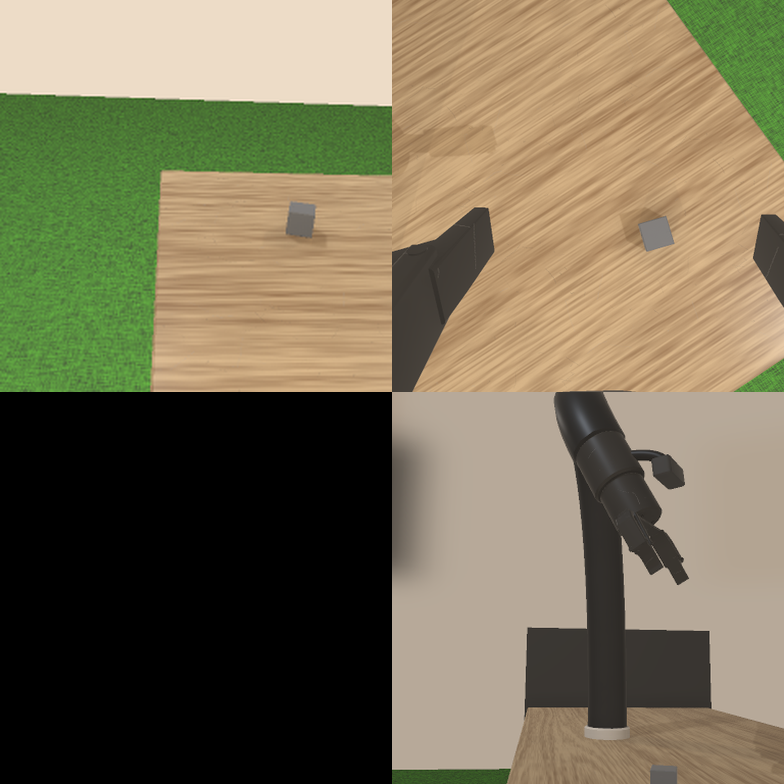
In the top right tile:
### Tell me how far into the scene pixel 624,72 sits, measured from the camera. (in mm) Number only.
380

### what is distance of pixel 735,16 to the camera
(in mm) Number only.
1280

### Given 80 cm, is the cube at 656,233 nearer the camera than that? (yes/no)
Yes

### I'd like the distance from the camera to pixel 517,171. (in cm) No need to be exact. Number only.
38

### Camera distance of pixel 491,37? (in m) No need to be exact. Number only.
0.40

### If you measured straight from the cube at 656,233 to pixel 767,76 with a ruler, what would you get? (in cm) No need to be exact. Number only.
120

